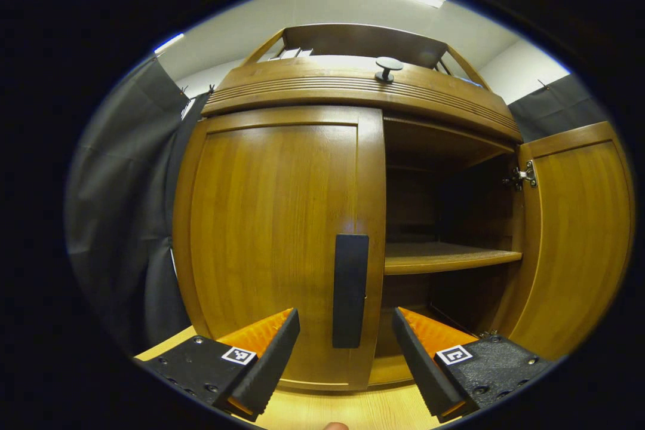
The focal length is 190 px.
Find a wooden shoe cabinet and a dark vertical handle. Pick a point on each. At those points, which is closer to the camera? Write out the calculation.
Wooden shoe cabinet: at (361, 90), depth ~ 20.1 cm
Dark vertical handle: at (350, 289), depth ~ 17.1 cm
Comparison: 17.1 < 20.1
Closer: dark vertical handle
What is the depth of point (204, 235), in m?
0.185
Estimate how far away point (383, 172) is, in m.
0.207
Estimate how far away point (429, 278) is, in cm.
56.8
